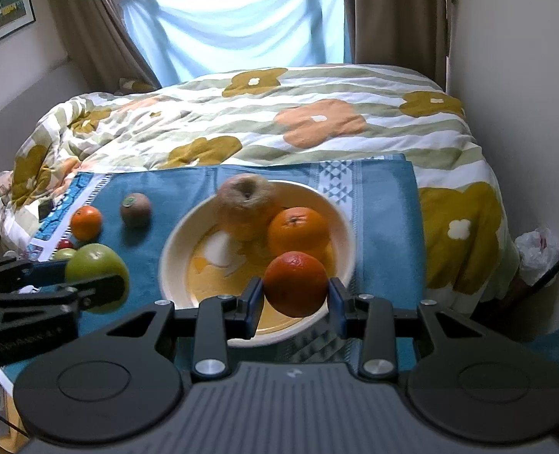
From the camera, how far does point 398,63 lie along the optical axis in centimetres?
118.3

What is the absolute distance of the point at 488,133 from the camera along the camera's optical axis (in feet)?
2.65

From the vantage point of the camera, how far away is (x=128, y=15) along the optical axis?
1232 millimetres

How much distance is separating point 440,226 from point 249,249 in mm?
403

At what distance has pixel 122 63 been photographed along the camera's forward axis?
1429 millimetres

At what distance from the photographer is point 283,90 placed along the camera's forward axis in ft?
3.39

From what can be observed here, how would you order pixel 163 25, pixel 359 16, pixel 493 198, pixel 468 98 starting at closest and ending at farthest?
pixel 493 198 < pixel 468 98 < pixel 359 16 < pixel 163 25

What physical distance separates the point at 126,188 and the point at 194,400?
0.50 m

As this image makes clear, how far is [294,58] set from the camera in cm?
141.9

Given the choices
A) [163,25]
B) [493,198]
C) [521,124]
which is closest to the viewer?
[493,198]

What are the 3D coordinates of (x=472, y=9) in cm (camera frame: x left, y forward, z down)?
(-73.6, 66.5, -83.5)

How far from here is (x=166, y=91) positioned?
1.25m

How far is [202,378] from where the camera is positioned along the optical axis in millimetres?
57

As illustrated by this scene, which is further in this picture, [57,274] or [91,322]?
[91,322]

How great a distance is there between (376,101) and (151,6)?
4.781 ft

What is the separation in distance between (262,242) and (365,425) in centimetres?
28.3

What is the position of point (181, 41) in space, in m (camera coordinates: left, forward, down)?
(0.608, 1.388, -1.106)

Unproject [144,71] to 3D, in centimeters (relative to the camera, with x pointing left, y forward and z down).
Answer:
(88.2, 149.3, -98.4)

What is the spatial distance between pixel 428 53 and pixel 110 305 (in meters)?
1.54

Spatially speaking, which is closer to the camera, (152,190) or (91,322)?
(91,322)

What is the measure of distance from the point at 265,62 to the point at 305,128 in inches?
36.12

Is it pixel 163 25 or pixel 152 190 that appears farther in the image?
pixel 163 25

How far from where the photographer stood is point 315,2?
1159 mm
